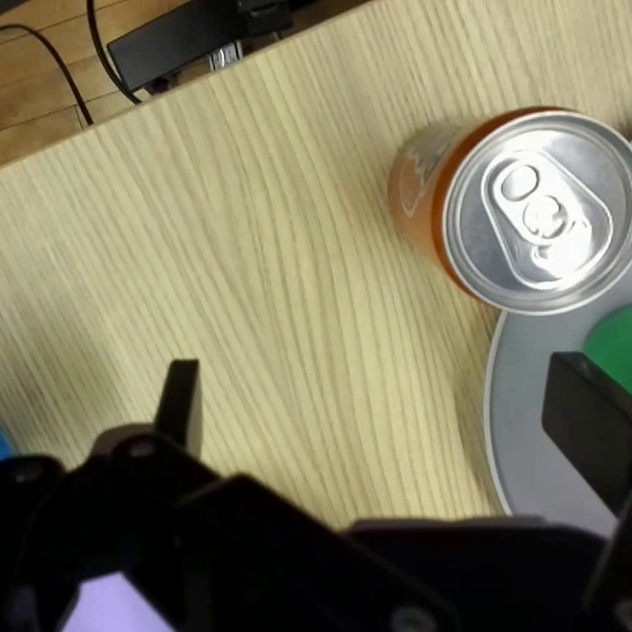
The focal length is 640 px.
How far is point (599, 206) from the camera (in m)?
0.170
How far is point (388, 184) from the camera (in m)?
0.269
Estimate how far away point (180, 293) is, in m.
0.292
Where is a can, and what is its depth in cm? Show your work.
Pixel: (518, 187)
Edge pixels: (504, 113), (539, 314)
Size in pixels = √((539 − 504)² + (314 − 113)²) = 204 px
Actual size ≈ 5.6 cm
Depth = focal length × actual size ÷ size in pixels = 640 × 5.6 ÷ 204 = 17.6 cm
